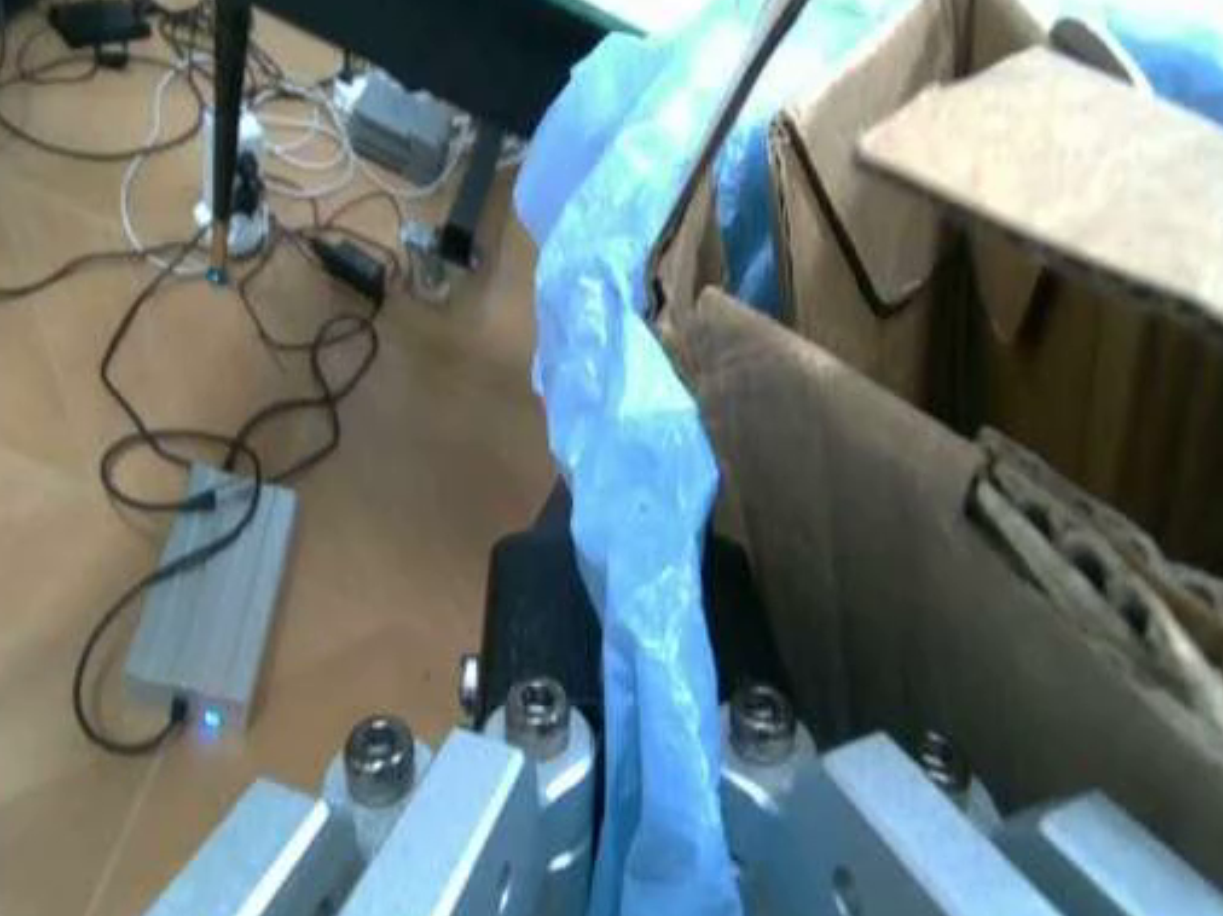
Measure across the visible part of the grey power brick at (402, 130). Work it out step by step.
Real size: about 19.2 cm
Edges: (353, 105), (447, 154)
Size in the image = sqrt((447 - 353)^2 + (154 - 105)^2) = 106 px
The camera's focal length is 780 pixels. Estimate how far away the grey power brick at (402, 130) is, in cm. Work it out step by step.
Depth = focal length * real size / size in the image = 780 * 19.2 / 106 = 141.3 cm
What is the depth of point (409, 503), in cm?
112.6
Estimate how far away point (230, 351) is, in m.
1.163
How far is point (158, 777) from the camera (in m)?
0.821
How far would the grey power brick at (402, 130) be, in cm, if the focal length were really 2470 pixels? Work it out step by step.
Depth = focal length * real size / size in the image = 2470 * 19.2 / 106 = 447.4 cm
